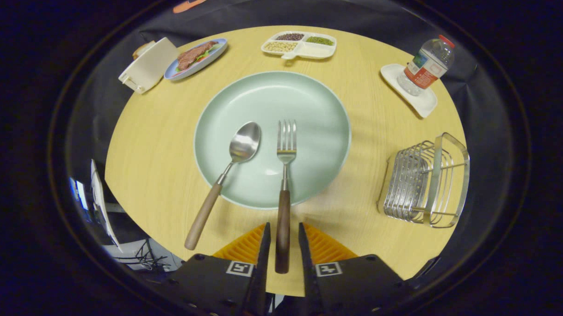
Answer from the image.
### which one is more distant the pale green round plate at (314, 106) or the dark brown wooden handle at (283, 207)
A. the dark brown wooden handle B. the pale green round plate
B. the pale green round plate

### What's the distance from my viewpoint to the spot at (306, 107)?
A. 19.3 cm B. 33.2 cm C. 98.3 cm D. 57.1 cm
A. 19.3 cm

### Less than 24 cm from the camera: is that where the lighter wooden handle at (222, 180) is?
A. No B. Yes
B. Yes

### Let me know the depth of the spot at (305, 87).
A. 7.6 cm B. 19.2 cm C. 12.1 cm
B. 19.2 cm

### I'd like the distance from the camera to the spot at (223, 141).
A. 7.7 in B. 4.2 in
A. 7.7 in

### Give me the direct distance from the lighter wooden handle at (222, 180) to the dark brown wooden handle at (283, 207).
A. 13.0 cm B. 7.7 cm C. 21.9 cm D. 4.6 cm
B. 7.7 cm

